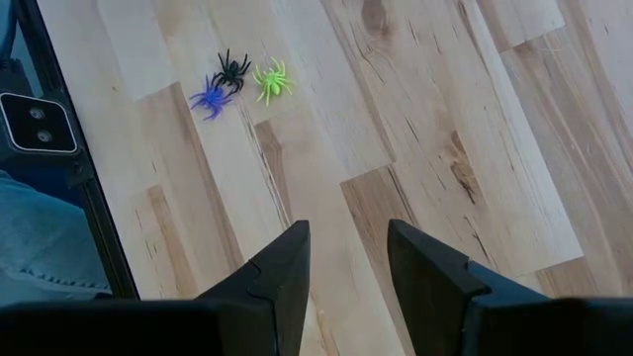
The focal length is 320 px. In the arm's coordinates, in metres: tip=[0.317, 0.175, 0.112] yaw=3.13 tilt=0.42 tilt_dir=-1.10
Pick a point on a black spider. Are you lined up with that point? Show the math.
Black spider: at (231, 72)
Where the gripper would land: (372, 206)
Gap right in the picture ≈ -0.106 m
Gap up in the picture ≈ 0.100 m
Picture right, in the arm's axes = (cos(yaw), sin(yaw)) = (cos(3.13), sin(3.13)) = (-1.000, 0.012)
Picture up, in the arm's axes = (-sin(yaw), cos(yaw)) = (-0.012, -1.000)
Move = gap right · picture right + gap up · picture up = -0.106 · (-1.000, 0.012) + 0.100 · (-0.012, -1.000) = (0.105, -0.101) m
Goal = tip + move = (0.317, 0.175) + (0.105, -0.101) = (0.422, 0.074) m
Length of the move = √(0.105² + (-0.101)²) = 0.146 m
Lined up (within 0.02 m)? 0.146 ≥ 0.02, so no
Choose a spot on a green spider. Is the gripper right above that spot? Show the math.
Green spider: at (273, 82)
Where the gripper would land: (372, 206)
Gap right in the picture ≈ -0.073 m
Gap up in the picture ≈ 0.090 m
Picture right, in the arm's axes = (cos(yaw), sin(yaw)) = (cos(3.13), sin(3.13)) = (-1.000, 0.012)
Picture up, in the arm's axes = (-sin(yaw), cos(yaw)) = (-0.012, -1.000)
Move = gap right · picture right + gap up · picture up = -0.073 · (-1.000, 0.012) + 0.090 · (-0.012, -1.000) = (0.072, -0.091) m
Goal = tip + move = (0.317, 0.175) + (0.072, -0.091) = (0.389, 0.084) m
Length of the move = √(0.072² + (-0.091)²) = 0.116 m
Lined up (within 0.02 m)? 0.116 ≥ 0.02, so no
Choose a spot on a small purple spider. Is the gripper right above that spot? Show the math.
Small purple spider: at (214, 99)
Where the gripper would land: (372, 206)
Gap right in the picture ≈ -0.121 m
Gap up in the picture ≈ 0.080 m
Picture right, in the arm's axes = (cos(yaw), sin(yaw)) = (cos(3.13), sin(3.13)) = (-1.000, 0.012)
Picture up, in the arm's axes = (-sin(yaw), cos(yaw)) = (-0.012, -1.000)
Move = gap right · picture right + gap up · picture up = -0.121 · (-1.000, 0.012) + 0.080 · (-0.012, -1.000) = (0.120, -0.081) m
Goal = tip + move = (0.317, 0.175) + (0.120, -0.081) = (0.437, 0.094) m
Length of the move = √(0.120² + (-0.081)²) = 0.145 m
Lined up (within 0.02 m)? 0.145 ≥ 0.02, so no
